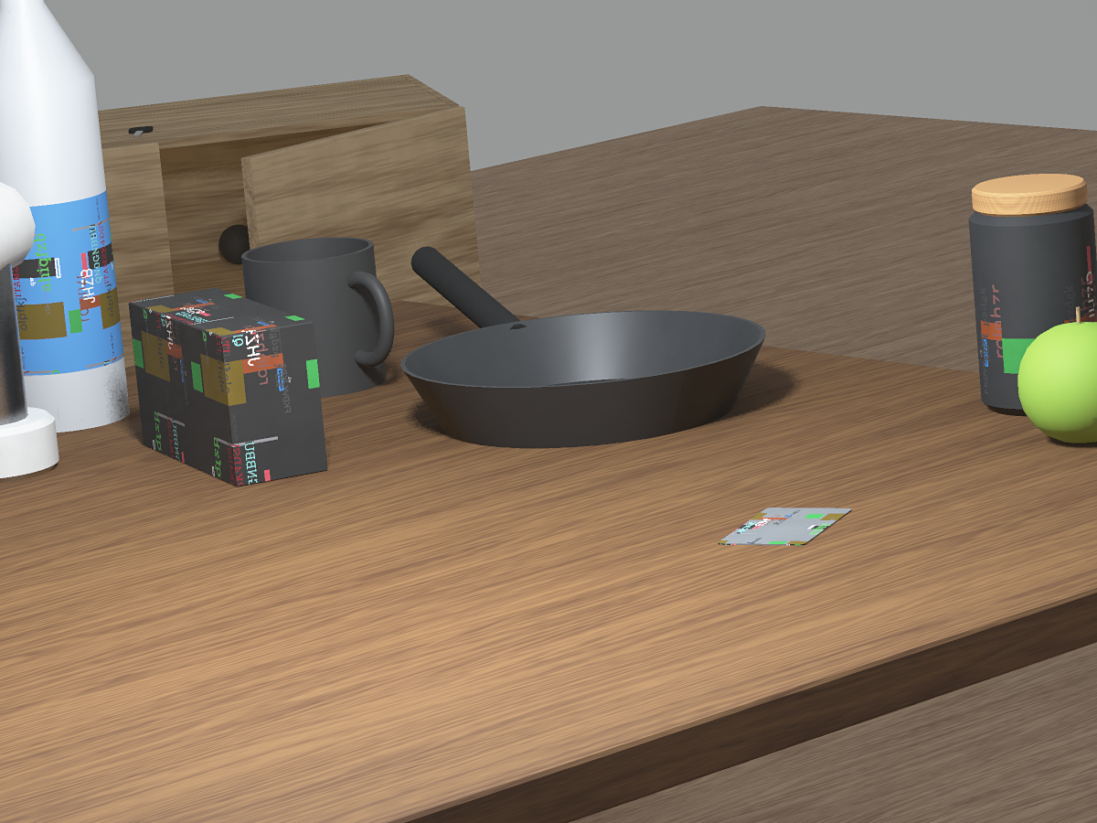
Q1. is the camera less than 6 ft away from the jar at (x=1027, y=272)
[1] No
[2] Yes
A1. 1

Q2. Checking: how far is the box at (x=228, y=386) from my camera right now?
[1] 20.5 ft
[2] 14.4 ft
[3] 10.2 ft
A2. 3

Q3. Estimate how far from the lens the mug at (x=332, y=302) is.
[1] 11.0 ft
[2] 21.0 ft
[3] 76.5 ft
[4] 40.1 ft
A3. 1

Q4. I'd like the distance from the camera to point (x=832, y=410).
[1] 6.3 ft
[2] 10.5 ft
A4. 2

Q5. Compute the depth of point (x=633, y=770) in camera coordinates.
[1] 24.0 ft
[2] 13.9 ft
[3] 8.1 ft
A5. 3

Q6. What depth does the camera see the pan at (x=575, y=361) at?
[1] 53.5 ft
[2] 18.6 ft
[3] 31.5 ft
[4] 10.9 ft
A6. 4

